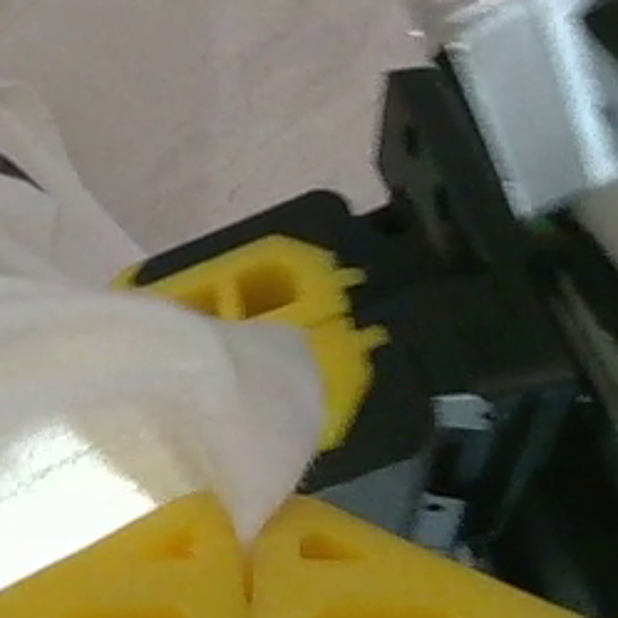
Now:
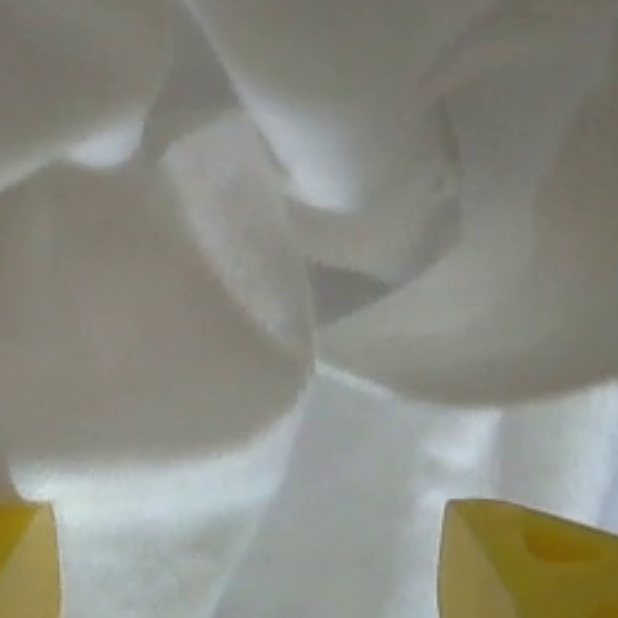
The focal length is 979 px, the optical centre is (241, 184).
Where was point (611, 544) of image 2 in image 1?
on the gripper
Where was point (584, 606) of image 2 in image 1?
on the gripper
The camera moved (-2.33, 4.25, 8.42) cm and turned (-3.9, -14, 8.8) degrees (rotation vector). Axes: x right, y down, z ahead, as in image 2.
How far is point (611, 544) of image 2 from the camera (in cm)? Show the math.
Match in image 1: it moves with the camera, so can't triangulate
Depth by eye ≈ 7.9 cm
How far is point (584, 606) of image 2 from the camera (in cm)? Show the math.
Match in image 1: it moves with the camera, so can't triangulate
Depth by eye ≈ 7.0 cm
